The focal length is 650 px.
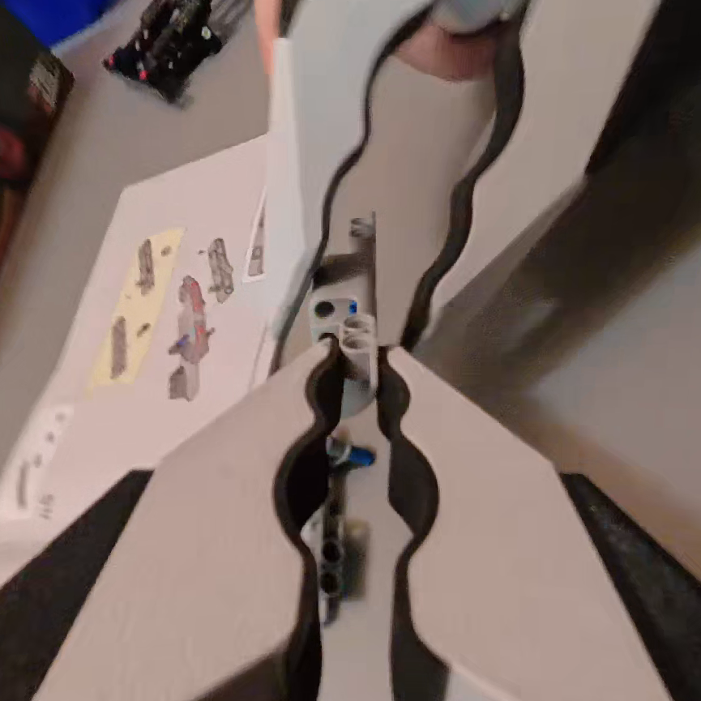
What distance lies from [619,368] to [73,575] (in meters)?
0.15

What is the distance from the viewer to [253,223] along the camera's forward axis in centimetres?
28.6

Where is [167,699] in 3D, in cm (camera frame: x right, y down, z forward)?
(-1.8, 3.6, 6.2)

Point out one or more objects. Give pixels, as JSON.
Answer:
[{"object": "dark pinned beam", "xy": [333, 546]}]

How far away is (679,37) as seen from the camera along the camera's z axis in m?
0.15

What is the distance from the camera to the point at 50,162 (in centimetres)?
42.8

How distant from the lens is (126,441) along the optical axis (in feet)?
0.82

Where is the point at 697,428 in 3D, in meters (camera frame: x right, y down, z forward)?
(0.084, 0.021, 0.156)

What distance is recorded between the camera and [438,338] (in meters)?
0.16

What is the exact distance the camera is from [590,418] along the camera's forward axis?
6.72 inches

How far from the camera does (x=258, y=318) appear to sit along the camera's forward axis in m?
0.25

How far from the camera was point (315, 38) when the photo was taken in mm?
144
